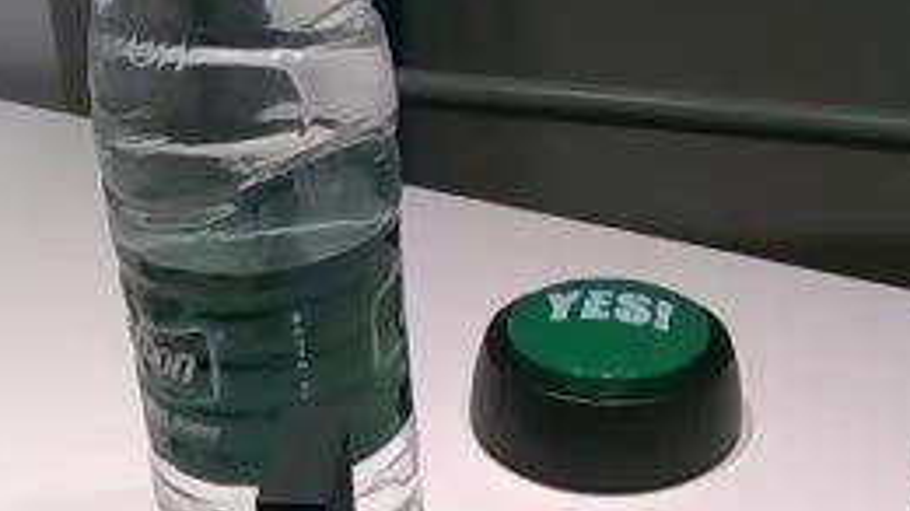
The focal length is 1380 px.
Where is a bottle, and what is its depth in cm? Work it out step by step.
Location: (243, 71)
Endpoints: (107, 199), (397, 180)
Span in the image = √((397 − 107)² + (199 − 180)²) = 291 px
True span ≈ 6.0 cm
Depth = focal length × true span / span in the image = 1380 × 6.0 / 291 = 28.5 cm
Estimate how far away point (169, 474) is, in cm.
31.6
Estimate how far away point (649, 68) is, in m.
1.007
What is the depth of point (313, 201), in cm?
28.3
